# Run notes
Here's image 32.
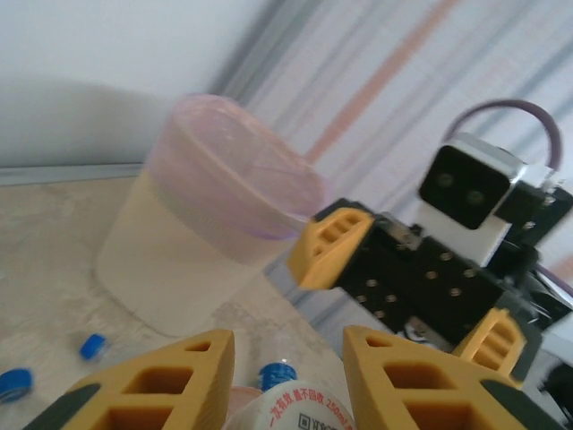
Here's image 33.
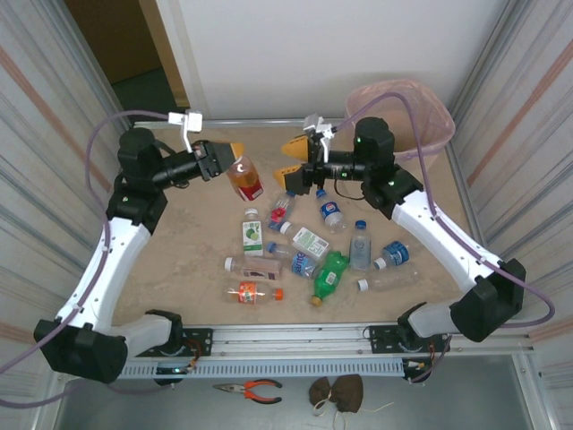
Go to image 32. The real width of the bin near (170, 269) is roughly 205mm.
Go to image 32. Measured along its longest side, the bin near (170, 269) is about 372mm.
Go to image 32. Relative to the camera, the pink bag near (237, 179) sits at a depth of 394mm.
